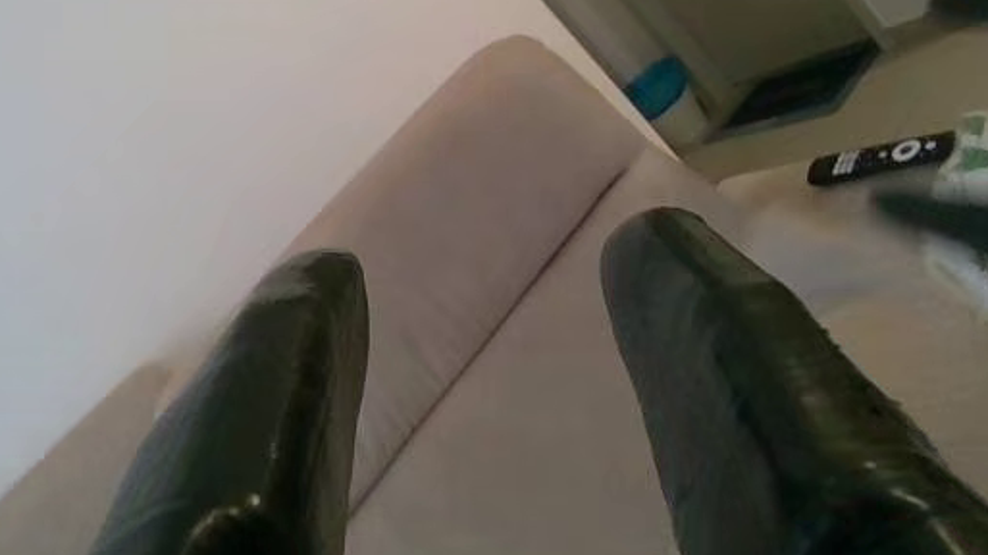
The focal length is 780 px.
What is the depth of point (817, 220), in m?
0.852
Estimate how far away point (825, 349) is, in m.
0.066
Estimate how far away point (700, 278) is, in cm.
7.9
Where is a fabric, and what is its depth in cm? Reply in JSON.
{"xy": [511, 151], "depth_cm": 83.8}
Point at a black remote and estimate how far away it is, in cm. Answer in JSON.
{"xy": [921, 151], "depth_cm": 76.9}
